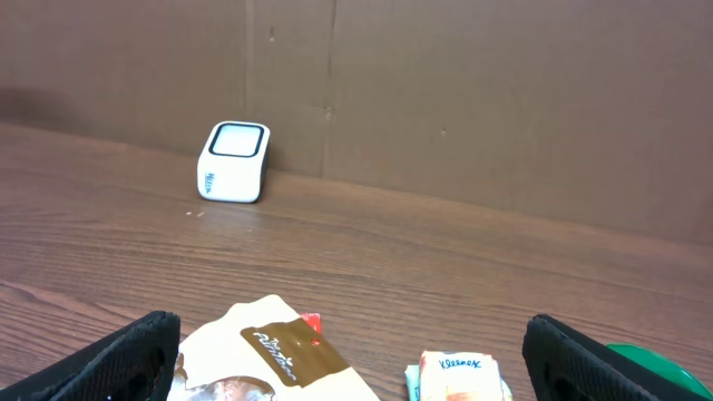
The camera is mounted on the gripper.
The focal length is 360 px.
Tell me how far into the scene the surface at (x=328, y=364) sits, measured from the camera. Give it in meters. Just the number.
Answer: 0.283
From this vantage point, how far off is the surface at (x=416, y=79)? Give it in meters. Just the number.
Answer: 0.550
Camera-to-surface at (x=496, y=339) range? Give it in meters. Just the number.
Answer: 0.342
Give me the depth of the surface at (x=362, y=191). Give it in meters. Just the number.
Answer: 0.617
